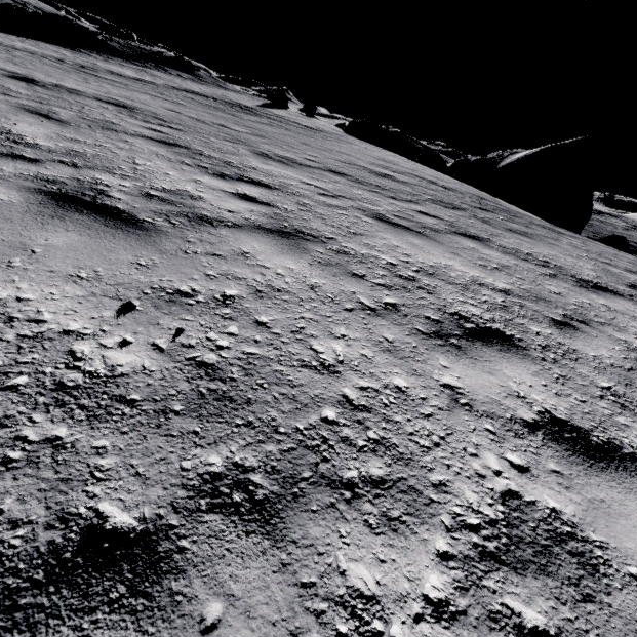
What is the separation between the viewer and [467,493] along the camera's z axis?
1.37 metres

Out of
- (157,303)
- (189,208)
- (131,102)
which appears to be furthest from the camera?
(131,102)

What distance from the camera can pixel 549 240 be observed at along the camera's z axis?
822 centimetres

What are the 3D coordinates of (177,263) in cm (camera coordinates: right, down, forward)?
(-101, -40, 237)

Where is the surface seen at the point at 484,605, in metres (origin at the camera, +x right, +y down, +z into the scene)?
(0.53, 0.91, 1.03)

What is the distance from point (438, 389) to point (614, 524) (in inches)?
36.1

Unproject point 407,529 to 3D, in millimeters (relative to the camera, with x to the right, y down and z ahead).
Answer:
(320, 758, 1174)

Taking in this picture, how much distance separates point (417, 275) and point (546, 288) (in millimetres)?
2242

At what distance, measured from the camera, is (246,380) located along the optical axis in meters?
1.58

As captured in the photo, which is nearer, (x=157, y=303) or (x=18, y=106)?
(x=157, y=303)

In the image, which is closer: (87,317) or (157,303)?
(87,317)

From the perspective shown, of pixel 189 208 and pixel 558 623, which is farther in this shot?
pixel 189 208

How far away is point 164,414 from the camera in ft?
4.29

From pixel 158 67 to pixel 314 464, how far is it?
126 ft

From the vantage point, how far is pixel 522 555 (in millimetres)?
1205

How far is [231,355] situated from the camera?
1700 mm

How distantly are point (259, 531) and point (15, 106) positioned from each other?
7403mm

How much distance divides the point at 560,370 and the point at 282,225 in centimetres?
298

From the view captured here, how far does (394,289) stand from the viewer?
9.89 feet

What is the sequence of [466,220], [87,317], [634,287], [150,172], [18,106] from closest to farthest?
[87,317]
[150,172]
[18,106]
[634,287]
[466,220]

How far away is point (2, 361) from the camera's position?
1320mm

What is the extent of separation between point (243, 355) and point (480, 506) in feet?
4.14

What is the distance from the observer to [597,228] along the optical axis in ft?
184
